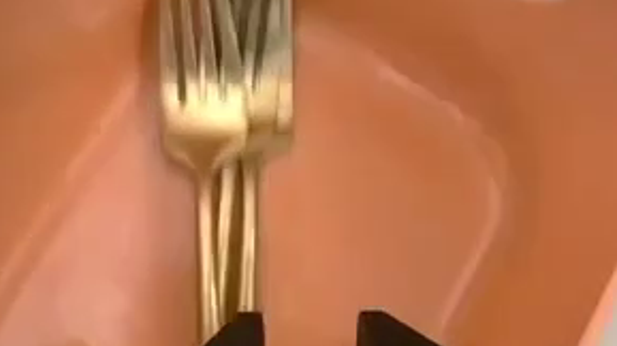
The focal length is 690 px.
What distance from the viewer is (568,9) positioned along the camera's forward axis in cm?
15.6

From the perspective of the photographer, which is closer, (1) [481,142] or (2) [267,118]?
(2) [267,118]

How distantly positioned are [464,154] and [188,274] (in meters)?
0.087

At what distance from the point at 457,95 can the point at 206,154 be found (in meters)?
0.074

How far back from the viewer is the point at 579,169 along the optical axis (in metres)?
0.185

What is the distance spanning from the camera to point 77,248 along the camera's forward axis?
0.598ft

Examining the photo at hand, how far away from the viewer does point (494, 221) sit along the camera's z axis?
205 mm

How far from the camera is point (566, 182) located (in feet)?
0.623

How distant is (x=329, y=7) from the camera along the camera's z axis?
0.199 meters

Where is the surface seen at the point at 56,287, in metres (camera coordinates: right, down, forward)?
(-0.068, 0.031, 0.179)

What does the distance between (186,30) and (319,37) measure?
4.2 centimetres

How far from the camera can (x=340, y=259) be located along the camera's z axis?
196mm

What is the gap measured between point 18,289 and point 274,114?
8.3cm

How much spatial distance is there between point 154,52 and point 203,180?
1.56 inches

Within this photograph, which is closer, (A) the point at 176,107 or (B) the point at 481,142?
(A) the point at 176,107

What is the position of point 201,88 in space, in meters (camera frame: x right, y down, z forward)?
(-0.028, -0.022, 0.181)

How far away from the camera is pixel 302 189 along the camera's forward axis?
19.8cm

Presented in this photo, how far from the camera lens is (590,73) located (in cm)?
16.7

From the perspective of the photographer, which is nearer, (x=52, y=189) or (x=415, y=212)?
(x=52, y=189)

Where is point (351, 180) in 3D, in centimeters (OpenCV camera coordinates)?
(1.2, 0.2, 20.2)
